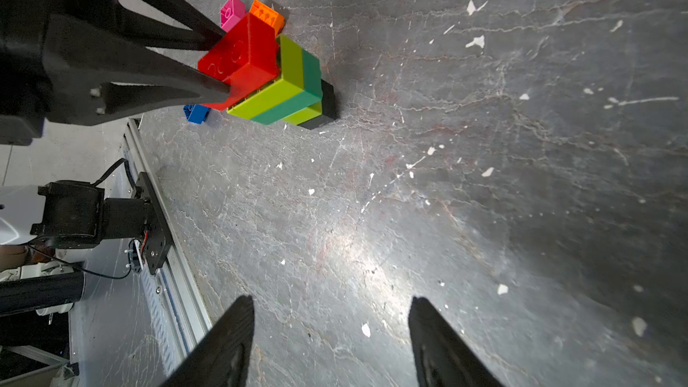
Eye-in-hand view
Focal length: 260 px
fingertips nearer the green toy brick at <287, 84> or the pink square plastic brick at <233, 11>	green toy brick
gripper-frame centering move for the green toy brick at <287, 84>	left by 3.3 cm, up by 5.2 cm
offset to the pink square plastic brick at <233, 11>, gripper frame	left by 13.6 cm, up by 9.6 cm, forward by 31.8 cm
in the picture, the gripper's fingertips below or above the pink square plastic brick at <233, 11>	below
